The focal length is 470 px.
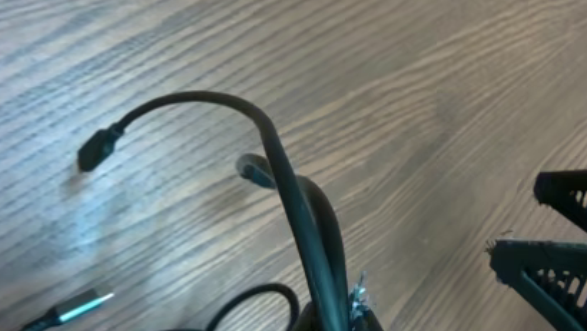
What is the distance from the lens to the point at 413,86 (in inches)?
16.22

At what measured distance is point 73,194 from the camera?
0.279 metres

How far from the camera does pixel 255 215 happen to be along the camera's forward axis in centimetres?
32.6

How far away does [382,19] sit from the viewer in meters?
0.408

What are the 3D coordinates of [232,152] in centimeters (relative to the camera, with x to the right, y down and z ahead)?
(-4.0, -0.9, 32.5)

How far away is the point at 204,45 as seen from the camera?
0.329 metres

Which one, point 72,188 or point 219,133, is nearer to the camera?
point 72,188

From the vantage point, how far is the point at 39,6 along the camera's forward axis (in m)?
0.287

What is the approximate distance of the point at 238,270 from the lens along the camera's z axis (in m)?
0.315

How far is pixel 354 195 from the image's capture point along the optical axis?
0.365 m

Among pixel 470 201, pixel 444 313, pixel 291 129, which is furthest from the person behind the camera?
pixel 470 201

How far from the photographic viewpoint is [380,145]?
38.4 centimetres

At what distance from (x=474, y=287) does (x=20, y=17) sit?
15.58 inches

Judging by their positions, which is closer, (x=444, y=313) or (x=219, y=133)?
(x=219, y=133)

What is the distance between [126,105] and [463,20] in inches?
13.24

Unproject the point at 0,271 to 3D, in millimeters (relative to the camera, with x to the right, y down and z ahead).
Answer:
(-151, 55, 258)

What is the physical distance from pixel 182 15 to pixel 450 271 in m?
0.298

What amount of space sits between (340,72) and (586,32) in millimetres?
409

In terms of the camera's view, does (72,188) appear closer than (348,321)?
No

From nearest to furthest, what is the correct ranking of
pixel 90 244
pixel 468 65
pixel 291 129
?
pixel 90 244 < pixel 291 129 < pixel 468 65

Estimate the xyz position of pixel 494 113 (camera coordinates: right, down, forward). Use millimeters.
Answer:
(207, -53, 458)

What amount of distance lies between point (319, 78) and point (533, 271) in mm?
223

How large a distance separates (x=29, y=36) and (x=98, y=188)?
94 mm
